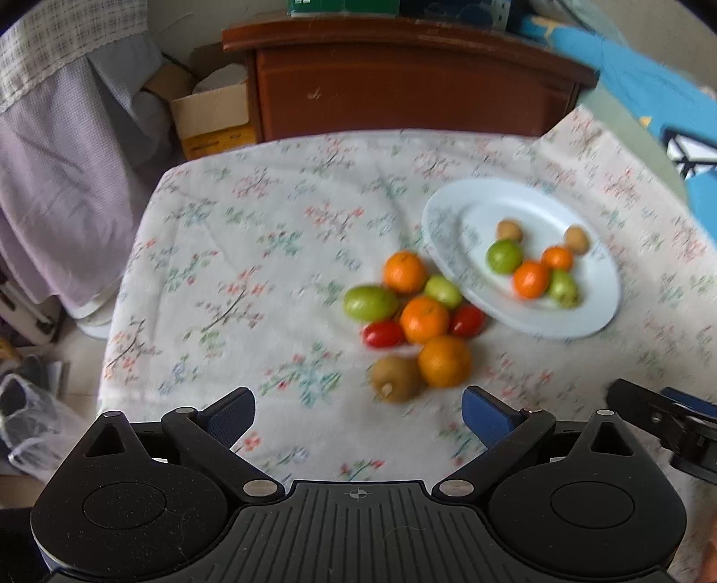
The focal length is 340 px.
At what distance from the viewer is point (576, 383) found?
0.690 feet

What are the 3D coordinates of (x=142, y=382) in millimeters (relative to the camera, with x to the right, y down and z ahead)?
(-152, 51, 196)

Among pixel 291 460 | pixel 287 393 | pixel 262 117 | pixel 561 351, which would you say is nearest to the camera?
pixel 291 460

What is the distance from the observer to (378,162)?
35.6cm

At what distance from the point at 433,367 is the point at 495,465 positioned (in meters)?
0.131

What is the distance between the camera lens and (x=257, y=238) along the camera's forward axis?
0.931ft

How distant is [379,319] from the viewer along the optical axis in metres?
0.223

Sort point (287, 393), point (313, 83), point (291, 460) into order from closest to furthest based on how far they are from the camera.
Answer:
point (291, 460)
point (287, 393)
point (313, 83)

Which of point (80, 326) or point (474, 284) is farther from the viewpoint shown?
point (80, 326)

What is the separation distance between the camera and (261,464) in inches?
6.89

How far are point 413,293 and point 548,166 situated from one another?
33.1 cm

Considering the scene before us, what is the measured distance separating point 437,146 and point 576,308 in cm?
26.0

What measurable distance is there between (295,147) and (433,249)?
8.93 inches

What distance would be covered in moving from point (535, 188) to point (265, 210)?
1.026 ft

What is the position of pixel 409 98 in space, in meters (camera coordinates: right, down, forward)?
(0.061, -0.259, 0.349)

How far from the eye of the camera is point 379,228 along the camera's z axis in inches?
11.49

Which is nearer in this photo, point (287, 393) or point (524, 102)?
point (287, 393)

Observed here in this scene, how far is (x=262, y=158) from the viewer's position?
0.355 meters

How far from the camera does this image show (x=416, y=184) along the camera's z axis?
1.113 feet

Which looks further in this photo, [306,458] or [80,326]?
[80,326]

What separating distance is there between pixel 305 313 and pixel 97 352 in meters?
0.612

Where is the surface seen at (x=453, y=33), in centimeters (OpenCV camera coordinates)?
(10.4, -30.4, 26.5)

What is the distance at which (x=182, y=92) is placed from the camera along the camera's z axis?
44.7 centimetres
